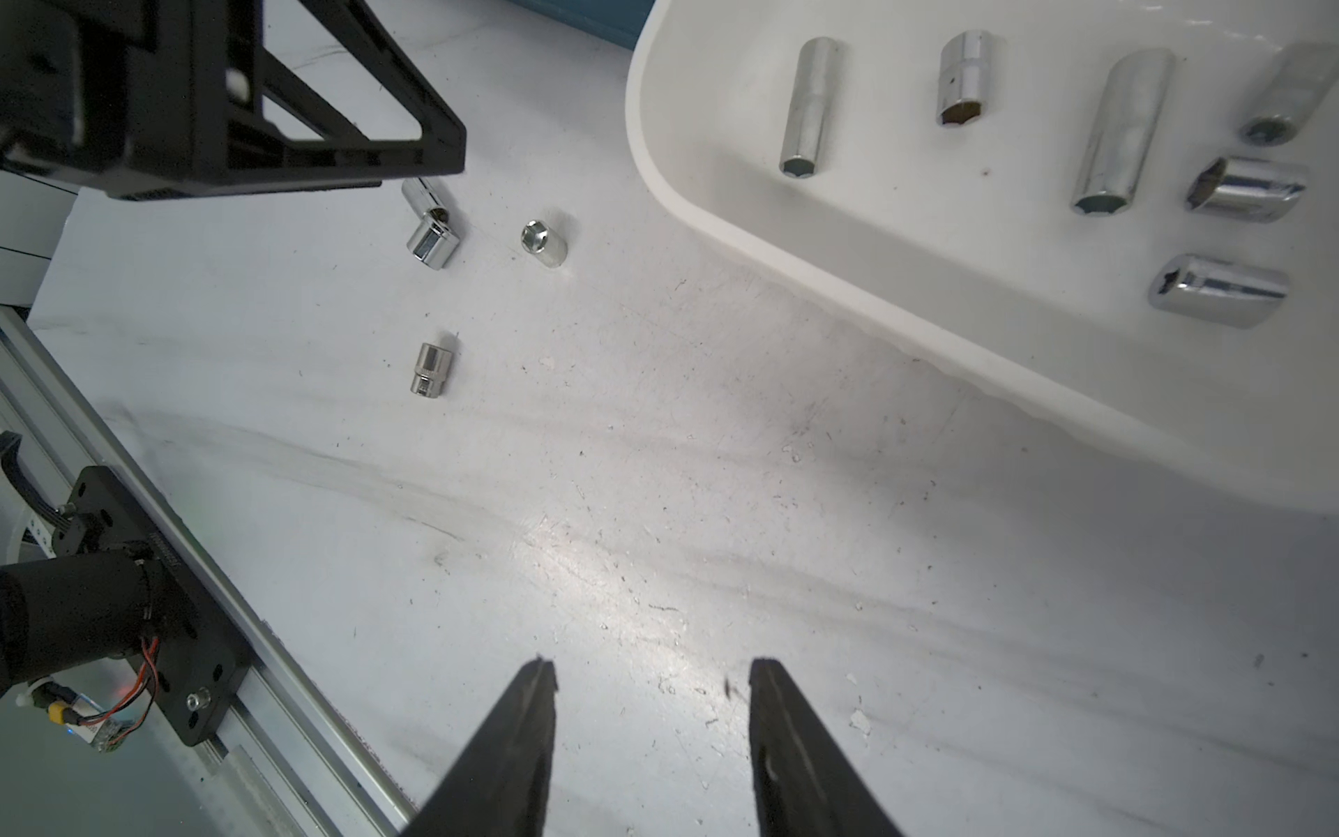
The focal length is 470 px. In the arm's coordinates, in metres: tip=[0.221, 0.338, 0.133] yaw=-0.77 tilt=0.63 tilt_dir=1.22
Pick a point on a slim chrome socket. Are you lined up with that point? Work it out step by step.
Slim chrome socket: at (1141, 74)
Spot straight below the gripper: (732, 570)
Gap right in the picture ≈ 0.150 m
Gap up in the picture ≈ 0.174 m
Picture right, in the arm's axes = (cos(yaw), sin(yaw)) = (cos(-0.77), sin(-0.77)) = (0.718, -0.696)
Picture up, in the arm's axes = (-sin(yaw), cos(yaw)) = (0.696, 0.718)
Move = gap right * picture right + gap up * picture up = 0.150 * (0.718, -0.696) + 0.174 * (0.696, 0.718) = (0.229, 0.021) m
New position = tip + move = (0.221, 0.338) + (0.229, 0.021) = (0.450, 0.359) m
Distance to move = sqrt(0.229^2 + 0.021^2) = 0.230 m
Lined up (within 0.02 m)? 0.230 >= 0.02, so no
